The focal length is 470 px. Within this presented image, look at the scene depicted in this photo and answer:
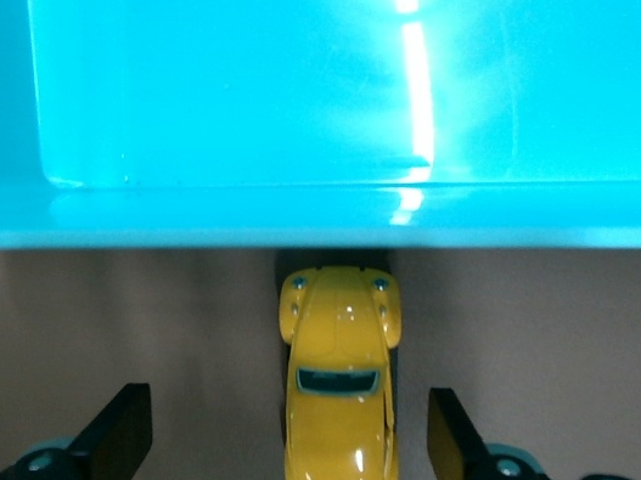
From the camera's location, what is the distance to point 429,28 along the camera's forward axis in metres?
0.18

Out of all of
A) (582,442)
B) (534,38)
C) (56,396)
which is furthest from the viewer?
(56,396)

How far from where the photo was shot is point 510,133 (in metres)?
0.18

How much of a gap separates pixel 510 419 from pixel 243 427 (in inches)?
4.60

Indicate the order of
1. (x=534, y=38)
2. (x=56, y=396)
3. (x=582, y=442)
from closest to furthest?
(x=534, y=38) < (x=582, y=442) < (x=56, y=396)

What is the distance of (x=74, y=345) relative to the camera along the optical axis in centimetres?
21.5

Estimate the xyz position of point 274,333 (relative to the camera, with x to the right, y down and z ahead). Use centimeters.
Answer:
(-2.0, 4.1, 20.7)

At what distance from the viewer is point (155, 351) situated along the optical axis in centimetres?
21.2

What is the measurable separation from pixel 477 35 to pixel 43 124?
18.2cm

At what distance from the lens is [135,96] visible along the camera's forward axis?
19.5 cm

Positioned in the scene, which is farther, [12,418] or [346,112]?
[12,418]

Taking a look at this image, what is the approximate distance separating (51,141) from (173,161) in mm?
54

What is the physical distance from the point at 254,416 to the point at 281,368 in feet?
0.09

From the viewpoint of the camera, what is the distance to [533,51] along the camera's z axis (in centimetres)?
17.9

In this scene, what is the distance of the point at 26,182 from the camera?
191mm

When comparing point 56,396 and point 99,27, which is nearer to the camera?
point 99,27

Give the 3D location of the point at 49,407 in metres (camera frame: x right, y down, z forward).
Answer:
(-0.127, 0.079, 0.220)

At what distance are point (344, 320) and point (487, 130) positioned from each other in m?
0.09

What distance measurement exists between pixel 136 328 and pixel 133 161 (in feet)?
0.24

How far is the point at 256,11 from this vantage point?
18.7 cm

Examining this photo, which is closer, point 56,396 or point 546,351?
point 546,351

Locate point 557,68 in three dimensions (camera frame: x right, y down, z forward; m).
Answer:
(0.091, -0.066, 0.179)

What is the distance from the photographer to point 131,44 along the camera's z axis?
193mm
